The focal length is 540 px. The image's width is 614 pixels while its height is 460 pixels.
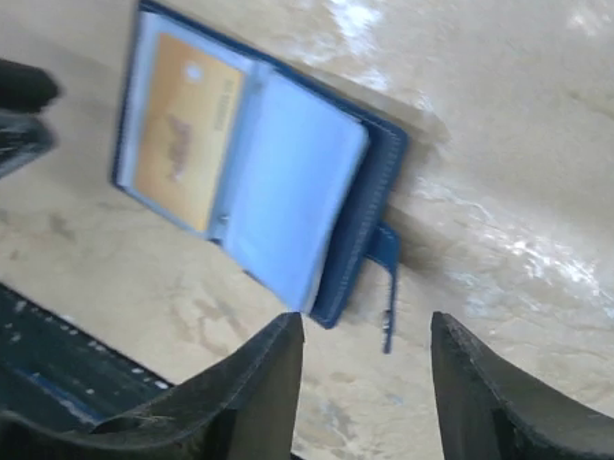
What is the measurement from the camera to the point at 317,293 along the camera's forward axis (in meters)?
0.25

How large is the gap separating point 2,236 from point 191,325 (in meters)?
0.17

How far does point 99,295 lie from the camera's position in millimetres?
362

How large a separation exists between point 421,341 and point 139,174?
6.73 inches

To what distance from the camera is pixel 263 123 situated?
24.8 centimetres

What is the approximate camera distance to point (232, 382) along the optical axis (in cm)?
9.4

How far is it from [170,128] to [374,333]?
5.65 inches

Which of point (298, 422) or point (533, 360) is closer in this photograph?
point (533, 360)

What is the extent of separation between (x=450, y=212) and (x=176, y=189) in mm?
142

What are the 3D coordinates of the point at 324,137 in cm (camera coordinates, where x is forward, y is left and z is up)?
(22.5, -0.7, 3.8)

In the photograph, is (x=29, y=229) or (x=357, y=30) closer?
(x=357, y=30)

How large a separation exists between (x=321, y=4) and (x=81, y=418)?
1.086ft

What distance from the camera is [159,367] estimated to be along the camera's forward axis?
353 millimetres

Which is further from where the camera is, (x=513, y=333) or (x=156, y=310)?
(x=156, y=310)

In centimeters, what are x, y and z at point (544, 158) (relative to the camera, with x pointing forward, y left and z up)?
(20.2, -9.2, 2.8)

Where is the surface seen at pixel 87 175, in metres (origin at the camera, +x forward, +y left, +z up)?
(0.336, 0.129, 0.031)

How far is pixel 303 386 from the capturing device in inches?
11.66

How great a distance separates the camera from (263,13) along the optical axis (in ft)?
0.81

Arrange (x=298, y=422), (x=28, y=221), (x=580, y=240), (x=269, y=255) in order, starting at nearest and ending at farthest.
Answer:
(x=580, y=240)
(x=269, y=255)
(x=298, y=422)
(x=28, y=221)

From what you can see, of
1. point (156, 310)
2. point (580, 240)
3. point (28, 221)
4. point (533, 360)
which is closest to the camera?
point (580, 240)

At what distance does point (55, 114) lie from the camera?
33.5cm

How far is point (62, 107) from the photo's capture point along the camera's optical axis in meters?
0.33
